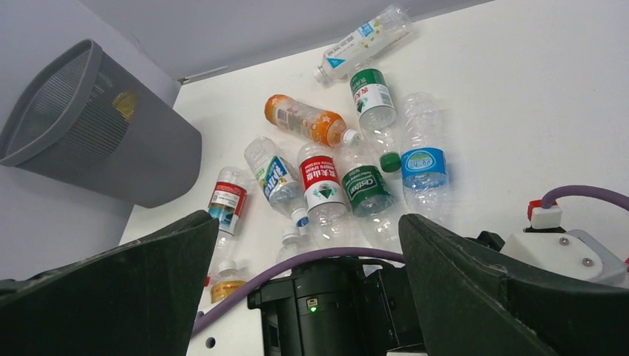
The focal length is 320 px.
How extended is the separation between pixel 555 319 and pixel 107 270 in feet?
0.309

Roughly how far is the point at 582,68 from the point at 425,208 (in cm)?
30.7

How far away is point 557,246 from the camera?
227 mm

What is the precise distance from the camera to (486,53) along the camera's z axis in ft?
1.764

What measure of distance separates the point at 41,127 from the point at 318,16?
648 millimetres

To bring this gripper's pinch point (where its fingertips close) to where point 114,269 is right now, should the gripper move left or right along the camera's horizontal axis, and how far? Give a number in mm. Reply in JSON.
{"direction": "left", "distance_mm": 46}

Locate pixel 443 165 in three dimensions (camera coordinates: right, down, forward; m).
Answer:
(0.184, -0.016, 0.445)

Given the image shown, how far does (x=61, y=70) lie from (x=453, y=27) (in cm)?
80.1

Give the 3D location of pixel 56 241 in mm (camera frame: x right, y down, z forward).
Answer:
(-570, 144, 703)

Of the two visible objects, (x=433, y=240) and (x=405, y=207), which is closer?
(x=433, y=240)

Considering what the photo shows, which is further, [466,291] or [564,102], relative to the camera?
[564,102]

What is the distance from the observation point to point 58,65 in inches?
26.03

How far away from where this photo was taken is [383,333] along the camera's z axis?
0.216 meters

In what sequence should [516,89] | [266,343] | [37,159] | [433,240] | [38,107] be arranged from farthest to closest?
1. [38,107]
2. [37,159]
3. [516,89]
4. [266,343]
5. [433,240]

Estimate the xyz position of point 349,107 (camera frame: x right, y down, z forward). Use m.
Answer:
(0.074, -0.135, 0.627)

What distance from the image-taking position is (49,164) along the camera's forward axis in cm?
54.7

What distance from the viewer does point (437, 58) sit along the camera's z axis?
57.8cm

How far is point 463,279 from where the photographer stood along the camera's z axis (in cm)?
8.6

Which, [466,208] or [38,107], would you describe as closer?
[466,208]

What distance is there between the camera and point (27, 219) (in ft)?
2.171

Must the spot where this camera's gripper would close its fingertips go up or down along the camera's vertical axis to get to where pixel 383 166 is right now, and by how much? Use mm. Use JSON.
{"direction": "up", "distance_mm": 34}

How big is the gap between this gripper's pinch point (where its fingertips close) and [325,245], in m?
0.357

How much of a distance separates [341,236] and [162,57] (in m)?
0.784

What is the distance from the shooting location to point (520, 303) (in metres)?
0.063

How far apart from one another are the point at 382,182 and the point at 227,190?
0.964 ft

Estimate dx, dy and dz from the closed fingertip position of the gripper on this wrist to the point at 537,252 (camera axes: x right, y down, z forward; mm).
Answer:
(166, 37, 80)

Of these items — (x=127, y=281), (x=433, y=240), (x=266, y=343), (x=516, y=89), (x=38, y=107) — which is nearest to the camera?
(x=127, y=281)
